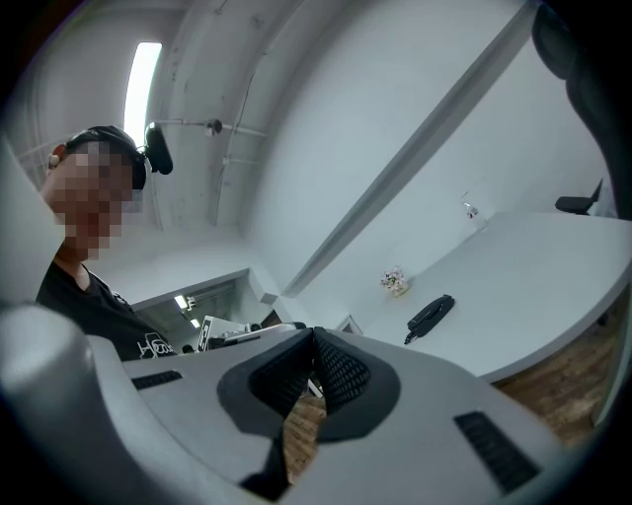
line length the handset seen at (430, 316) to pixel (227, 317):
22.2 feet
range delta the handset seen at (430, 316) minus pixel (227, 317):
-16.1 feet
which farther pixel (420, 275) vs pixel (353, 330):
Pixel (353, 330)
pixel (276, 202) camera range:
5.6 feet
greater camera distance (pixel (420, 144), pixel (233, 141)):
Pixel (233, 141)
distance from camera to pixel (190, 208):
6.3 feet
